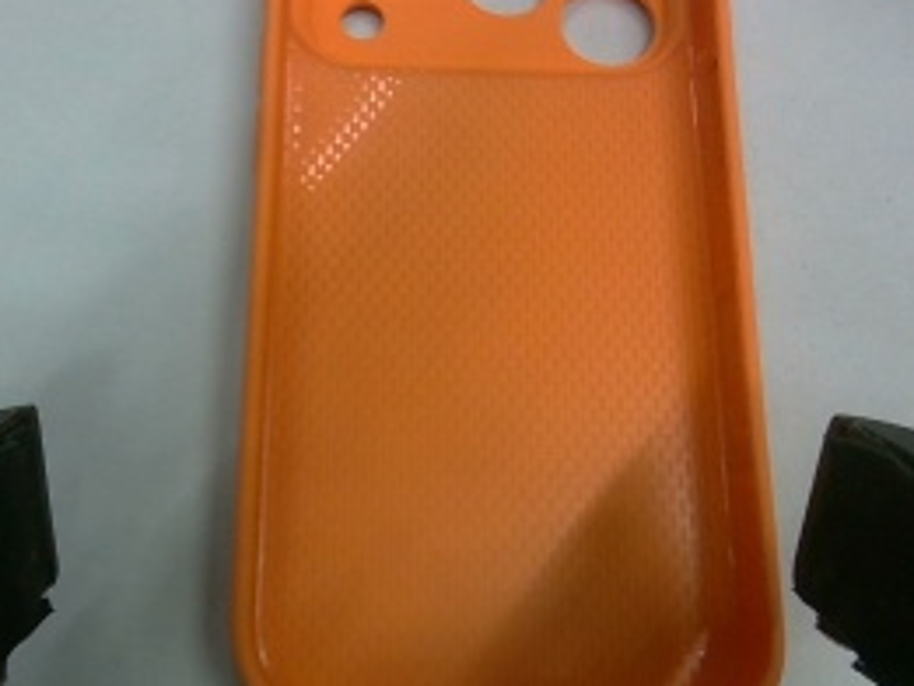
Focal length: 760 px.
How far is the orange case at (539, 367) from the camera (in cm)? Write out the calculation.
Actual size ≈ 7.9 cm
Endpoints: (250, 367), (758, 367)
Size in the image = 758 − 250 = 508 px
Depth = focal length × actual size ÷ size in the image = 760 × 7.9 ÷ 508 = 11.8 cm
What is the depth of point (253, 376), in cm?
11.7
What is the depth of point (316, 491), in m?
0.117
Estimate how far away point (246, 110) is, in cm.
13.4
